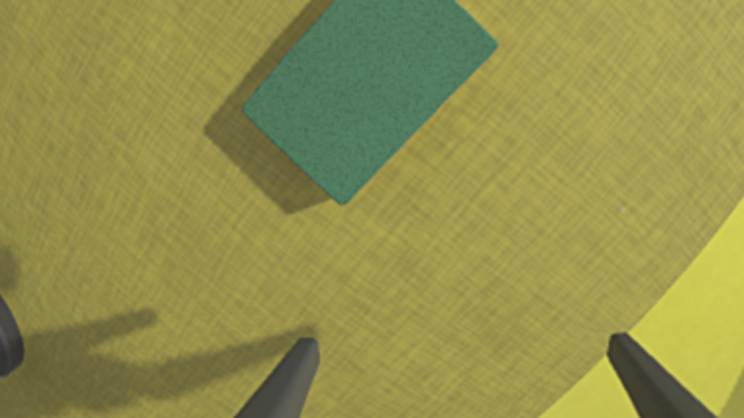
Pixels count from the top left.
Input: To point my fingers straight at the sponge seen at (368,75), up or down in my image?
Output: Up
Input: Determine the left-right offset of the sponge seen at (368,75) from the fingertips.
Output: Left by 3.9 cm
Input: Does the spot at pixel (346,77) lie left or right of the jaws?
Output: Left
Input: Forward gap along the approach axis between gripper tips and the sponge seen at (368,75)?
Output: 7.3 cm
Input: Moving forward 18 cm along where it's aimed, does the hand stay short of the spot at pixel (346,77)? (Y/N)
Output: N
